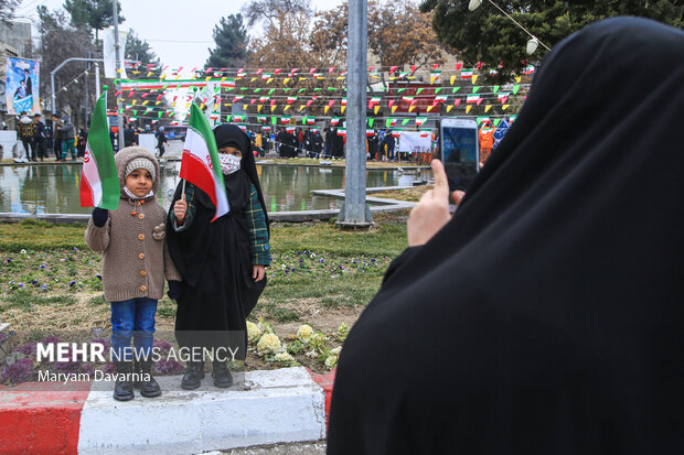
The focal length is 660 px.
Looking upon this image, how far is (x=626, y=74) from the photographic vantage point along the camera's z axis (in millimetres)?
1032

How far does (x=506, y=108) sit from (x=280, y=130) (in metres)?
19.4

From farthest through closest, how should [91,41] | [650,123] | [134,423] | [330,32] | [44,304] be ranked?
[91,41], [330,32], [44,304], [134,423], [650,123]

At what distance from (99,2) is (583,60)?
3097 inches

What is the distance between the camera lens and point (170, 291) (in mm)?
4102

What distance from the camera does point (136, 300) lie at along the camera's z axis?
4.02m

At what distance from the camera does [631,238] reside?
1021 mm

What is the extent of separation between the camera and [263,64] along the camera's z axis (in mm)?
47406

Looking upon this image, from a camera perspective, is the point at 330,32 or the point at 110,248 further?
the point at 330,32

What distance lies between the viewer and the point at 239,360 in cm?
445

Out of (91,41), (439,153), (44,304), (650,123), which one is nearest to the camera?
(650,123)

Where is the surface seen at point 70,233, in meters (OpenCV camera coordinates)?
(-3.91, 0.08, 9.42)

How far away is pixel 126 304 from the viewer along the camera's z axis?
12.9 feet

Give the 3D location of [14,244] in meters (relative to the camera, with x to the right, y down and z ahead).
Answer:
(-4.07, 0.21, 8.16)

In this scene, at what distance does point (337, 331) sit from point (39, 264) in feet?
12.7

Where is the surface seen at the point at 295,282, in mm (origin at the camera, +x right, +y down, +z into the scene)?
(-491, 578, 6871)

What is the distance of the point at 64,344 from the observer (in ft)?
15.1

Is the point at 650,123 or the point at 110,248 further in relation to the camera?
the point at 110,248

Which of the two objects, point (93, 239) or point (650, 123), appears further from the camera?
point (93, 239)

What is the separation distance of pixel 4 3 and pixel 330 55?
70.5ft

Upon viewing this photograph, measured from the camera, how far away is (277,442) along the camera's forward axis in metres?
3.90

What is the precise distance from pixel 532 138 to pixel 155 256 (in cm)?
331

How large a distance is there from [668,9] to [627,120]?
11.3 meters
